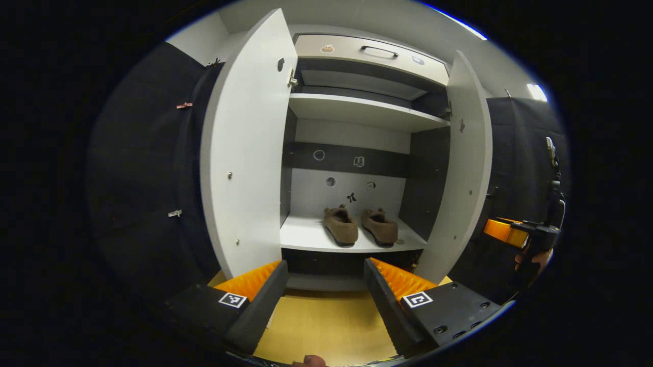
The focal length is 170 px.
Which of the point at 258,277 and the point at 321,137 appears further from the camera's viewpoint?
the point at 321,137

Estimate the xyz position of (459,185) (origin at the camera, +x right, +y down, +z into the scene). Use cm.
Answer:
(36.7, 0.2, 34.1)

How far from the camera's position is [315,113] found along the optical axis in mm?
541

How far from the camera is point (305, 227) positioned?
21.17 inches

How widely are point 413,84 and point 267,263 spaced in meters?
0.78

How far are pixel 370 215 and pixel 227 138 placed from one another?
0.49m

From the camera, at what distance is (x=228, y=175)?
0.531 feet

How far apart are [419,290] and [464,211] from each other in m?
0.38

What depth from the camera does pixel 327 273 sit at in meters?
0.52

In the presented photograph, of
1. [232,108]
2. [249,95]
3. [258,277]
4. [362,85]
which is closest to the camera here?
[258,277]

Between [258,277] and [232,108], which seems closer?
[258,277]

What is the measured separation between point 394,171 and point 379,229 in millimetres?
361

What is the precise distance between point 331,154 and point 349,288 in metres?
0.58

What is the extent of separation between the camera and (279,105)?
0.973ft

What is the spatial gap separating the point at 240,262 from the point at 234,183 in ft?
0.42

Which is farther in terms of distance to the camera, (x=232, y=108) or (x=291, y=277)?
(x=291, y=277)

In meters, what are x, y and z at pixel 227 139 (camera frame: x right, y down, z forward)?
(-0.109, -0.056, 0.149)

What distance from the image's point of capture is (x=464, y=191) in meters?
0.32

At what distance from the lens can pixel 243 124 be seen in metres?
0.18

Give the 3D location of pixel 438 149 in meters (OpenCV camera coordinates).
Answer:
(0.381, -0.135, 0.449)

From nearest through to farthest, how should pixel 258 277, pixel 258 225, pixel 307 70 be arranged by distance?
pixel 258 277
pixel 258 225
pixel 307 70

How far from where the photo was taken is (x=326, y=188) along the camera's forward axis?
68.6cm

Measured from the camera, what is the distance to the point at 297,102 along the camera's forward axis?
1.372ft
